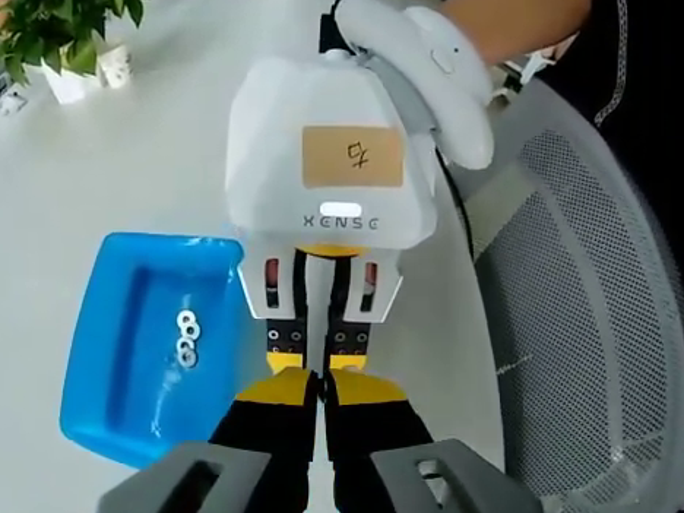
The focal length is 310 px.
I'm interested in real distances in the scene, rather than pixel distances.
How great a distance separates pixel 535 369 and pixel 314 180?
0.900 ft

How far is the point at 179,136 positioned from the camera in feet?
1.080

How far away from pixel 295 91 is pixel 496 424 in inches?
10.81

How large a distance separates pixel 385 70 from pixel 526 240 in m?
0.282

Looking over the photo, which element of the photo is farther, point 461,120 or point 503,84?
point 503,84

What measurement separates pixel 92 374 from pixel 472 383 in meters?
0.301

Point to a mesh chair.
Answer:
(591, 317)

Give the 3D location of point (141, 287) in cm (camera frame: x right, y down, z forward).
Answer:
(-17.4, 3.0, 22.8)

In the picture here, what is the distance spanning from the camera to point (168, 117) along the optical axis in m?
0.347

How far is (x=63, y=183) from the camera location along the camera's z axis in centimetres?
27.1

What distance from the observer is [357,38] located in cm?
6.9

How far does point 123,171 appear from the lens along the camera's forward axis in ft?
0.955

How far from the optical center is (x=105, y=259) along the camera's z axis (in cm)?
19.1

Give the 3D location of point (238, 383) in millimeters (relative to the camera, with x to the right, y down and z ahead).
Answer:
(-75, 96, 208)

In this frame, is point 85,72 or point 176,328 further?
point 85,72

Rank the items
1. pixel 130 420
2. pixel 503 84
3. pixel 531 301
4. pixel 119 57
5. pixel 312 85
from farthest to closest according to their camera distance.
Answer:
pixel 503 84 → pixel 119 57 → pixel 531 301 → pixel 130 420 → pixel 312 85

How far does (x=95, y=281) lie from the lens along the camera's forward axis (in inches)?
7.01

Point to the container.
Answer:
[146,295]

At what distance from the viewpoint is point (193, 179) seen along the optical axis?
0.297 meters
